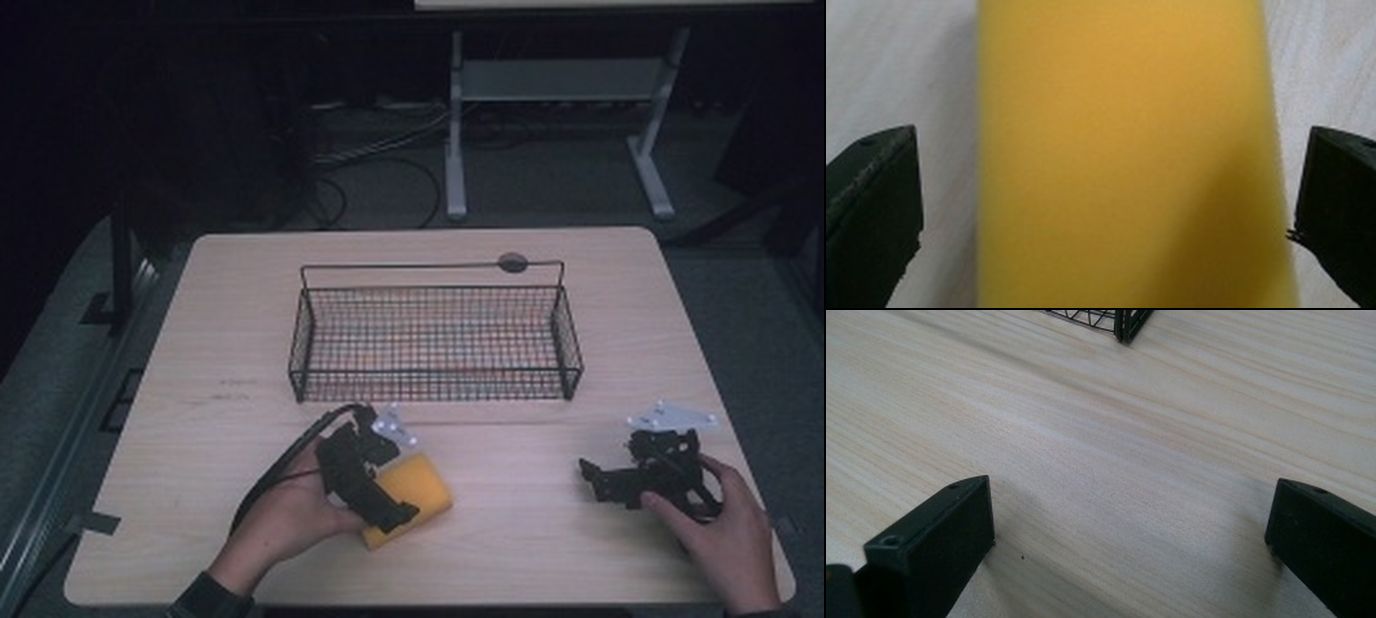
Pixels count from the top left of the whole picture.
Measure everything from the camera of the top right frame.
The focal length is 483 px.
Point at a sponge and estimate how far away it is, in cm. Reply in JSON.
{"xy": [1131, 96], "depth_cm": 11.0}
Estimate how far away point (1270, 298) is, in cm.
10.5
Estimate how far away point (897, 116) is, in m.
0.136
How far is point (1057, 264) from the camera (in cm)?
10.2
